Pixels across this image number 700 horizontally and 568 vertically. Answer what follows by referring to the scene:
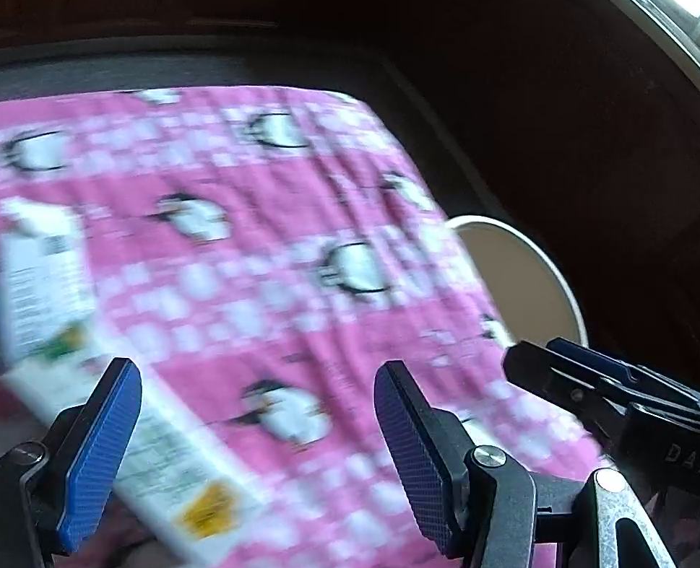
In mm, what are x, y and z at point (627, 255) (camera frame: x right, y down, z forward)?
(726, -62, 991)

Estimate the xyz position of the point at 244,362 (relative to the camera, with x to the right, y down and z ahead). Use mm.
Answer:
(-58, 44, 242)

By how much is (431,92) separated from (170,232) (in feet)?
4.51

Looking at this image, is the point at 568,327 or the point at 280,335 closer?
the point at 280,335

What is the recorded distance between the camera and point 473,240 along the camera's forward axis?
1.860 feet

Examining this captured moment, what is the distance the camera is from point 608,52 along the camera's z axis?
874 mm

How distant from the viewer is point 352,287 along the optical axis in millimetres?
299

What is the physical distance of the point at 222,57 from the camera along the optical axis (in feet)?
4.03

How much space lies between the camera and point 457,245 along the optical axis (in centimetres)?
37.4

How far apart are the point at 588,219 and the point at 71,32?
148.6 cm

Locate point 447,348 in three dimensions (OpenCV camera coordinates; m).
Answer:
(0.068, 0.044, 0.301)

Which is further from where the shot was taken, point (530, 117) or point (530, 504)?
point (530, 117)

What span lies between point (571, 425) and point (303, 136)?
0.31 m

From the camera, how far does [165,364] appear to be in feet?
0.73

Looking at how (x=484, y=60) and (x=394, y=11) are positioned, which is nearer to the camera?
(x=484, y=60)

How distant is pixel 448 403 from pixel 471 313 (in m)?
0.08

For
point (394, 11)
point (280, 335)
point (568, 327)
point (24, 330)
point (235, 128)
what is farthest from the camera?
point (394, 11)

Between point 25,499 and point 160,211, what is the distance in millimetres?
239

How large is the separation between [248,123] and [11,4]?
1009 millimetres

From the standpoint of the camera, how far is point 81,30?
0.91 metres

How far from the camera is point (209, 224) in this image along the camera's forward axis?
278 mm

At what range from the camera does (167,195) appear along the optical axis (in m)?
0.28

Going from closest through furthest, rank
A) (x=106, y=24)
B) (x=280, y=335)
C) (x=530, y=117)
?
(x=280, y=335)
(x=106, y=24)
(x=530, y=117)
